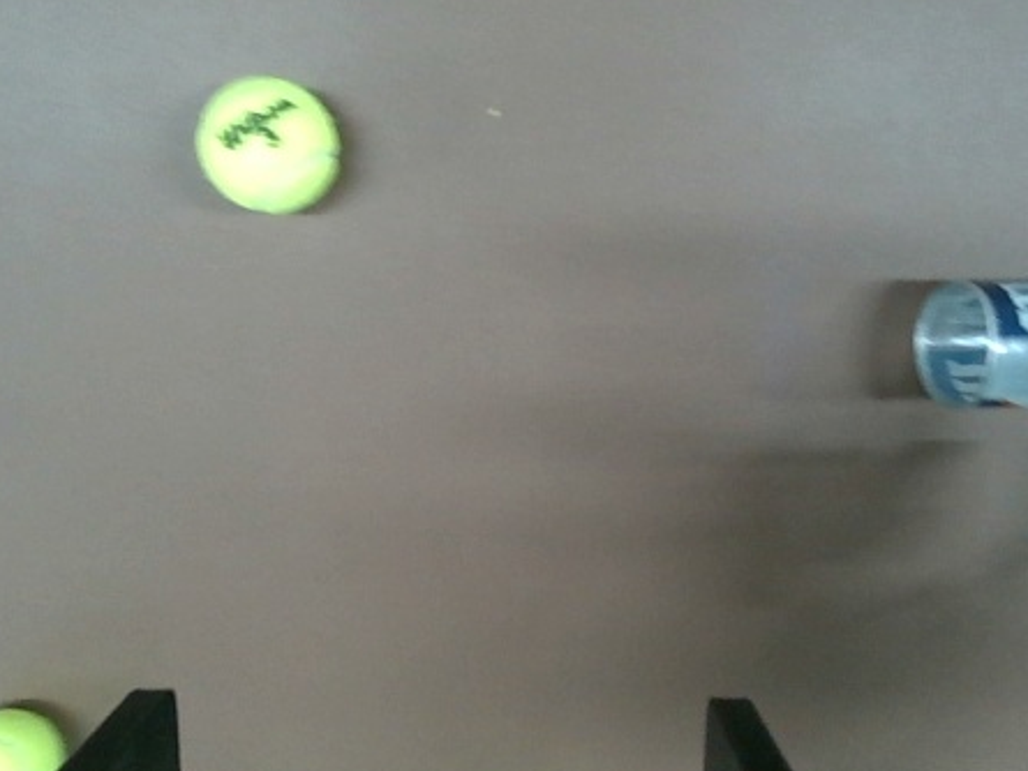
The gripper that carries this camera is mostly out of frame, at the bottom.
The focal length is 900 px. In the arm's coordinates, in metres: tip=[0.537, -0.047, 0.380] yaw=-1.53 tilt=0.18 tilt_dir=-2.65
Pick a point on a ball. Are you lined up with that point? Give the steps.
Ball: pixel (269, 146)
Where the gripper would land: (432, 355)
Error right in the image ≈ -0.077 m
Error up in the image ≈ 0.120 m
Image right, in the arm's axes = (cos(yaw), sin(yaw)) = (cos(-1.53), sin(-1.53)) = (0.041, -0.999)
Image up, in the arm's axes = (-sin(yaw), cos(yaw)) = (0.999, 0.041)
Move = error right × image right + error up × image up = -0.077 × (0.041, -0.999) + 0.120 × (0.999, 0.041) = (0.117, 0.082) m
Goal = tip + move = (0.537, -0.047) + (0.117, 0.082) = (0.654, 0.035) m
Distance to move = √(0.117² + 0.082²) = 0.143 m
Lined up (within 0.02 m)? 0.143 ≥ 0.02, so no
